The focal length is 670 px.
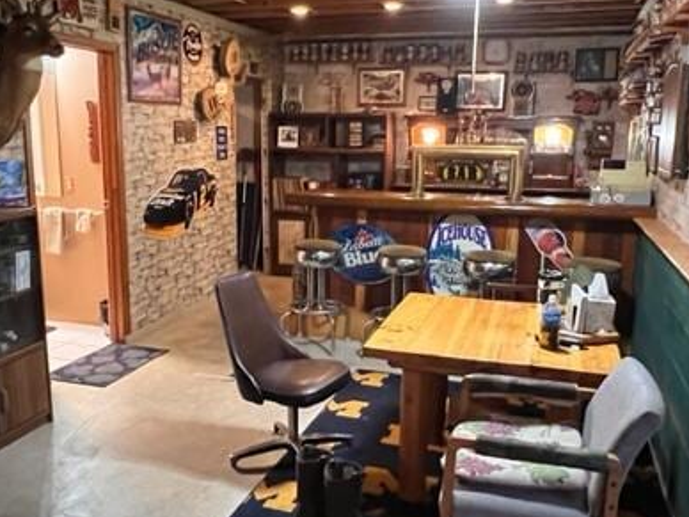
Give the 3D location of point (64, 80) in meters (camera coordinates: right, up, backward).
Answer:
(-2.15, 1.36, -5.08)

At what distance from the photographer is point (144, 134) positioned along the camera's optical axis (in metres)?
5.19

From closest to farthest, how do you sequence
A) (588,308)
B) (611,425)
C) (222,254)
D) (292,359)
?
(611,425)
(588,308)
(292,359)
(222,254)

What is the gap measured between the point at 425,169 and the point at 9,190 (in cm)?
339

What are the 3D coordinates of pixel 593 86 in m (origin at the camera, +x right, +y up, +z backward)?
(2.57, 1.77, -6.91)

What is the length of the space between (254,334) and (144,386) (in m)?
1.30

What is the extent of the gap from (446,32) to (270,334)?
4.89 m

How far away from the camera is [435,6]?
566cm

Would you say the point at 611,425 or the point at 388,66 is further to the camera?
the point at 388,66

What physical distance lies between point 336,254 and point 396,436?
172cm

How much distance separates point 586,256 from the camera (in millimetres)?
4688

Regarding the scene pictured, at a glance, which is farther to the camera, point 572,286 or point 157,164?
point 157,164

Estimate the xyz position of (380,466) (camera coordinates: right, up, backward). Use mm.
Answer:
(175, -1002, -3211)

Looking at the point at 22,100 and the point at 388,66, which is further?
the point at 388,66

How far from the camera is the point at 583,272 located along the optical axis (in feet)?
10.3

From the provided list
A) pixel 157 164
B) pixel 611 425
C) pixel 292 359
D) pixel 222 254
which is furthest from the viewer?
pixel 222 254

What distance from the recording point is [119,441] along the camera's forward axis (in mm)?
3451

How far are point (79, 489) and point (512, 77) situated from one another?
19.3ft

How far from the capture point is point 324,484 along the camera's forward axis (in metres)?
2.60

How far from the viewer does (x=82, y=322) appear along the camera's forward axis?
546cm

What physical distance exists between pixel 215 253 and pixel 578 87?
409cm

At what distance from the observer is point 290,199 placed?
17.6ft

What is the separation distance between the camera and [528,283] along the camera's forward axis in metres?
4.86
